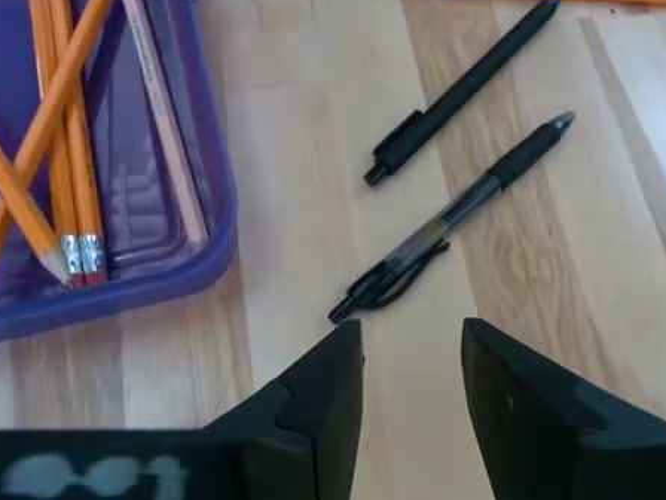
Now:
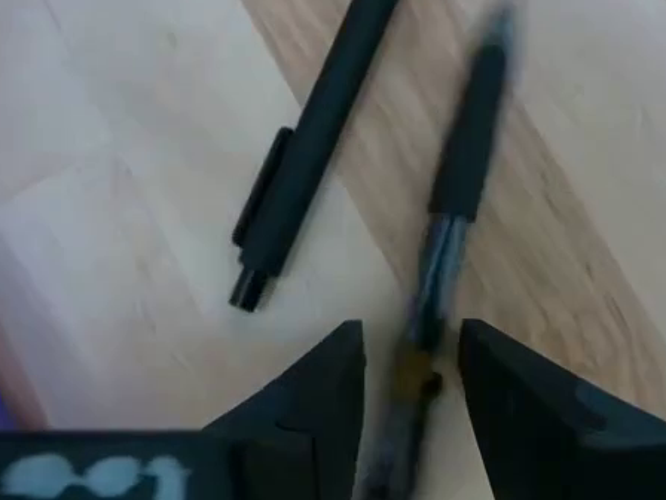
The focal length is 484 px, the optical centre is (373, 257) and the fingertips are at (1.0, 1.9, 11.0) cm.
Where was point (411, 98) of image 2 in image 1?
[485, 128]
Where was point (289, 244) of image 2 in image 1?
[402, 163]
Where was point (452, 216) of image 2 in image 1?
[491, 182]
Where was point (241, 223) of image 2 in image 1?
[380, 146]
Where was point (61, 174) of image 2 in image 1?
[290, 88]
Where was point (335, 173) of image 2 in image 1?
[435, 143]
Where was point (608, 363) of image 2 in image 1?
[548, 282]
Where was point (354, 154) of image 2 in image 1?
[447, 138]
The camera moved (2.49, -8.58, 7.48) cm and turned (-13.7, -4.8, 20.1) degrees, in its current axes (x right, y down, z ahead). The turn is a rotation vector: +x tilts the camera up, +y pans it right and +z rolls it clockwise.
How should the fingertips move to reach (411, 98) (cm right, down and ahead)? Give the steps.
In image 1: (485, 128)
Lens distortion: small
With the camera's turn undone = (485, 128) rotated by (13.7, 4.8, -20.1) degrees = (463, -53)
Parallax in y = -53 - 98 = -151 px
Pixels from centre = -53 - 257 = -310 px
Depth = (focal length · move down - pixels from centre · move ahead) / parallax = (484 · (-8.58) - (-310) · 7.48) / (-151) = (-4152.72 - (-2318.8)) / (-151) = -1833.92 / (-151) = 12.1 cm
Right of the camera = (x - centre x) · depth / focal length = (411 - 373) · 12.1 / 484 = 1.0 cm
Down from the camera = (y - centre y) · depth / focal length = (98 - 257) · 12.1 / 484 = -4.0 cm
Offset = (right, down, depth) - fingertips = (1.0, -4.0, 12.1) - (1.0, 1.9, 11.0) = (0.0, -5.9, 1.1) cm
Is that point where the fingertips would close? no
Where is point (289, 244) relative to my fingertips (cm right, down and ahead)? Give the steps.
In image 1: (402, 163)
Lens distortion: small
With the camera's turn undone = (402, 163) rotated by (13.7, 4.8, -20.1) degrees = (388, 24)
Parallax in y = 24 - 244 = -220 px
Pixels from centre = 24 - 257 = -233 px
Depth = (focal length · move down - pixels from centre · move ahead) / parallax = (484 · (-8.58) - (-233) · 7.48) / (-220) = (-4152.72 - (-1742.84)) / (-220) = -2409.88 / (-220) = 11.0 cm
Right of the camera = (x - centre x) · depth / focal length = (289 - 373) · 11.0 / 484 = -1.9 cm
Down from the camera = (y - centre y) · depth / focal length = (244 - 257) · 11.0 / 484 = -0.3 cm
Offset = (right, down, depth) - fingertips = (-1.9, -0.3, 11.0) - (1.0, 1.9, 11.0) = (-2.9, -2.2, 0.0) cm
Is that point where the fingertips would close? no
